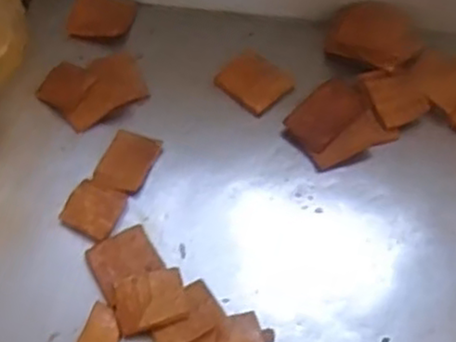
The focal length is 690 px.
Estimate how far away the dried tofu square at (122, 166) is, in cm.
68.3
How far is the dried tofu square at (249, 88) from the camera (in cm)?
71.2
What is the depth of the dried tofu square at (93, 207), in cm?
66.3
